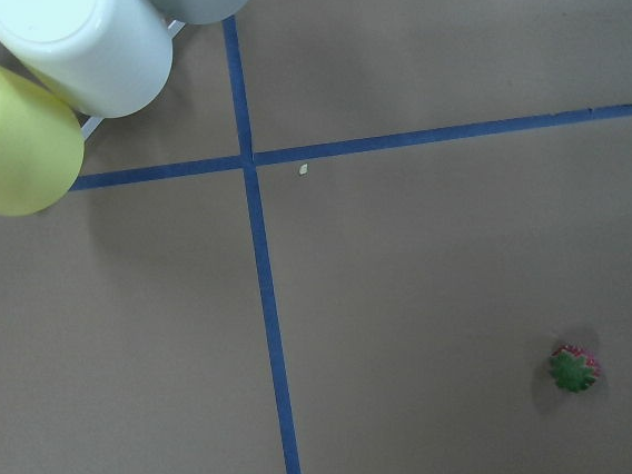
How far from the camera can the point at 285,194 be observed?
37.7 centimetres

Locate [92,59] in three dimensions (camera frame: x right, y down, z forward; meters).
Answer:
(-0.101, -0.080, 0.232)

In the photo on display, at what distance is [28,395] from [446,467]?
299 mm

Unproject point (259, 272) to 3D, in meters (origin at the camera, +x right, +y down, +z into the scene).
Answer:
(-0.041, 0.025, 0.373)

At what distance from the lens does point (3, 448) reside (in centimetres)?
35.2

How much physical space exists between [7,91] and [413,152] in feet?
0.867

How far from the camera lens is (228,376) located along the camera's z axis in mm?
367

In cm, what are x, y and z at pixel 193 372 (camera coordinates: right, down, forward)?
(-8.7, 9.5, 36.6)

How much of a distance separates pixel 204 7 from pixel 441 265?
23.6 centimetres

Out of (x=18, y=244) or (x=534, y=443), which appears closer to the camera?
(x=18, y=244)

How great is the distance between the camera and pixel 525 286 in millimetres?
388

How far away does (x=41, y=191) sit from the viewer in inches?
10.64

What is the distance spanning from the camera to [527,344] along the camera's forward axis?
38.6 cm

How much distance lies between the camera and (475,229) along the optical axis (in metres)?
0.387

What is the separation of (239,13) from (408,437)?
0.334 meters

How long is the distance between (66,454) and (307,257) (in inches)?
8.46

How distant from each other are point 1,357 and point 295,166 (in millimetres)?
244

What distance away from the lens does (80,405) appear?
1.175ft

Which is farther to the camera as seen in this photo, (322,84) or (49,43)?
(322,84)

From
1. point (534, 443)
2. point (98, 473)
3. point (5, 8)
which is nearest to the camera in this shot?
point (5, 8)

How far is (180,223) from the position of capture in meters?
0.370

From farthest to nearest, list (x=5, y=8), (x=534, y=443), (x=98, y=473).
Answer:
(x=534, y=443)
(x=98, y=473)
(x=5, y=8)
